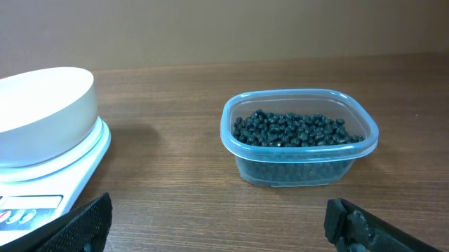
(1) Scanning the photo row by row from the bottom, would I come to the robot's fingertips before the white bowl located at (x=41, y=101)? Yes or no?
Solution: Yes.
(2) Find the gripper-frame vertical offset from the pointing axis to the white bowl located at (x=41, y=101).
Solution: It's 0.04 m down.
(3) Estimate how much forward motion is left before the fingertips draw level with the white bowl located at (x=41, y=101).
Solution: 0.25 m more.
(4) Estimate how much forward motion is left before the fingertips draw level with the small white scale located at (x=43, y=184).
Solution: 0.14 m more.
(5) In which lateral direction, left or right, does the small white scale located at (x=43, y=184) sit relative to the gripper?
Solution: Looks like left.
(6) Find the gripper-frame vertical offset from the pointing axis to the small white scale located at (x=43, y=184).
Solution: Go 0.10 m down.
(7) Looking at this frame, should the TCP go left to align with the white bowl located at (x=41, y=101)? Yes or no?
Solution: yes
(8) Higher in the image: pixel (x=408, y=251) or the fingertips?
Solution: In the image, the fingertips appear higher than pixel (x=408, y=251).
